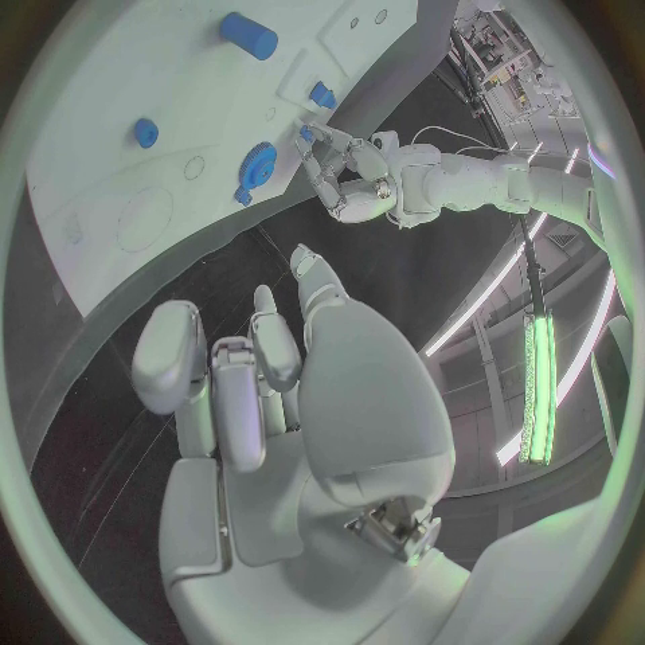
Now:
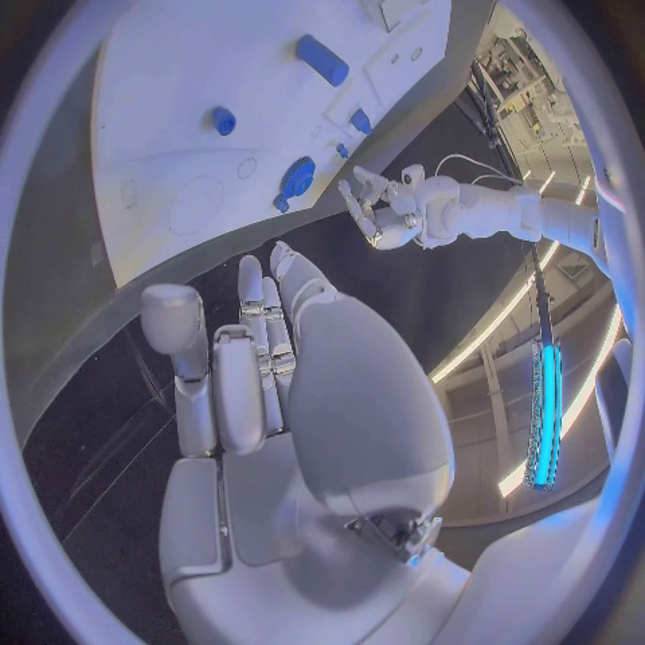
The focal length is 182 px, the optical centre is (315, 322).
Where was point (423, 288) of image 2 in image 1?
[409, 264]
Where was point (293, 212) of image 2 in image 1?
[260, 203]
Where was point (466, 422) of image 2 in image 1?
[462, 393]
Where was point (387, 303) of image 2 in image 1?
[373, 282]
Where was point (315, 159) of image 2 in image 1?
[274, 143]
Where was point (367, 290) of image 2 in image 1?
[352, 272]
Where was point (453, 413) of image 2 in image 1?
[448, 385]
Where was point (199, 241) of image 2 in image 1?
[158, 252]
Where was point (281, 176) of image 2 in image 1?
[238, 168]
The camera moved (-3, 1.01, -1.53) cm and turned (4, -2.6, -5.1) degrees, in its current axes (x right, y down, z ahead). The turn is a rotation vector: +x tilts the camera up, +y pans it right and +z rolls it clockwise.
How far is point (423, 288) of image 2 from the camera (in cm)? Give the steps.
Match in image 1: (409, 264)
Lens distortion: too large to triangulate
Depth by eye ≈ 84.3 cm
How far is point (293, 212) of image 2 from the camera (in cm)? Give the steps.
Match in image 1: (260, 203)
Lens distortion: too large to triangulate
Depth by eye ≈ 36.3 cm
